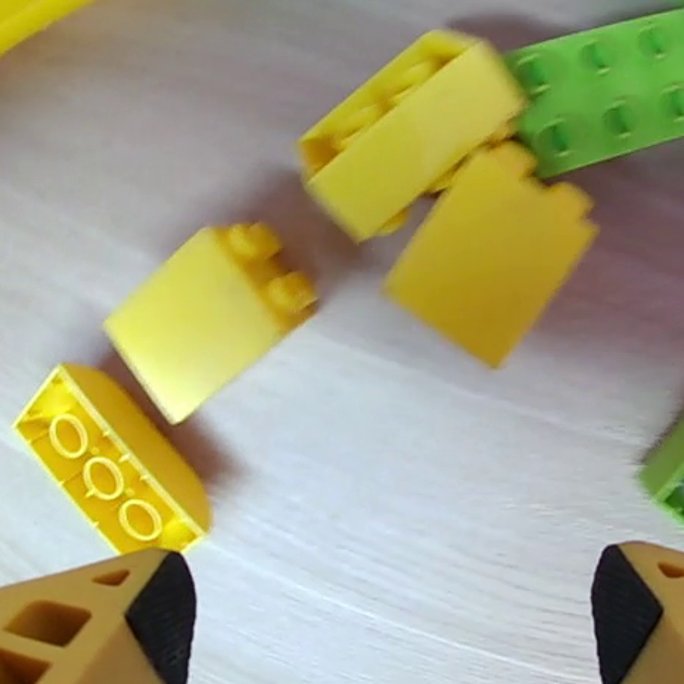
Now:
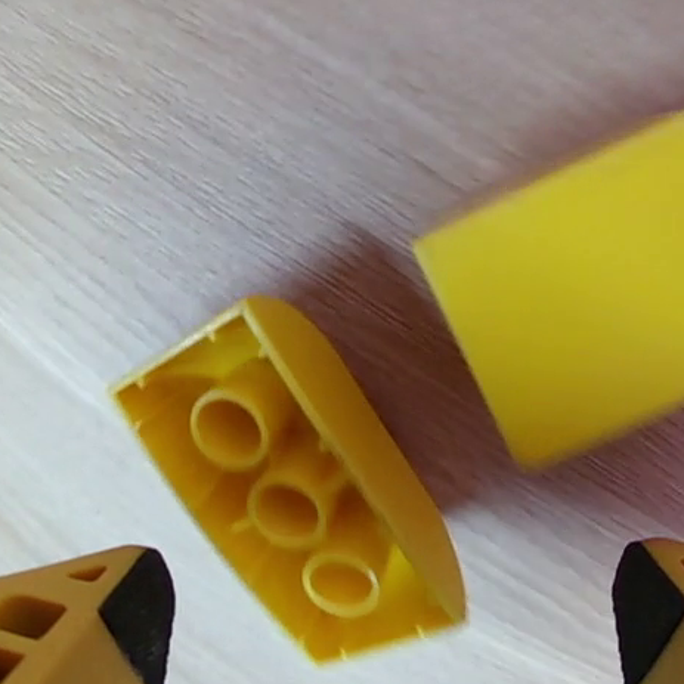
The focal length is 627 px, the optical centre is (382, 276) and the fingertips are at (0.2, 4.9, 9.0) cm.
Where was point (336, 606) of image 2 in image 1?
[141, 535]
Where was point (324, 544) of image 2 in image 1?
[126, 496]
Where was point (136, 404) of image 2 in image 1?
[26, 430]
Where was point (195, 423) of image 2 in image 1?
[53, 435]
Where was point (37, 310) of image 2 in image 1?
out of view
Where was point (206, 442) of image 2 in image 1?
[60, 445]
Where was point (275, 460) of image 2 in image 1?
[92, 449]
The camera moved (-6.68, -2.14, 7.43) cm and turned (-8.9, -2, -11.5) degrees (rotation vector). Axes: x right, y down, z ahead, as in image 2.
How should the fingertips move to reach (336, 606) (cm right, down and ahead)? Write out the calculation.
In image 1: (141, 535)
Lens distortion: small
With the camera's turn undone = (141, 535) rotated by (8.9, 2, 11.5) degrees = (141, 378)
Shift in y = 378 − 606 = -228 px
Pixels from centre = 378 − 276 = 102 px
Depth = (focal length × move down − pixels from centre × move ahead) ÷ shift = (627 × (-2.14) − 102 × 7.43) ÷ (-228) = (-1341.78 − 757.86) ÷ (-228) = -2099.64 ÷ (-228) = 9.2 cm
Right of the camera ≈ -0.8 cm
Down from the camera ≈ 5.4 cm
Offset = (right, down, depth) − fingertips = (-0.8, 5.4, 9.2) − (0.2, 4.9, 9.0) = (-1.0, 0.5, 0.2) cm
If I closed now, would that point be between the fingertips? yes
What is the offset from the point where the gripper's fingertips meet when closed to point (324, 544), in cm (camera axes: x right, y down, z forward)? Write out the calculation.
In image 1: (126, 496)
Lens distortion: small
With the camera's turn undone = (126, 496) rotated by (8.9, 2, 11.5) degrees = (132, 340)
Shift in y = 340 − 544 = -204 px
Pixels from centre = 340 − 276 = 64 px
Depth = (focal length × move down − pixels from centre × move ahead) ÷ shift = (627 × (-2.14) − 64 × 7.43) ÷ (-204) = (-1341.78 − 475.52) ÷ (-204) = -1817.3 ÷ (-204) = 8.9 cm
Right of the camera ≈ -0.9 cm
Down from the camera ≈ 4.1 cm
Offset = (right, down, depth) − fingertips = (-0.9, 4.1, 8.9) − (0.2, 4.9, 9.0) = (-1.1, -0.8, -0.1) cm
If I closed now, would that point be between the fingertips? yes
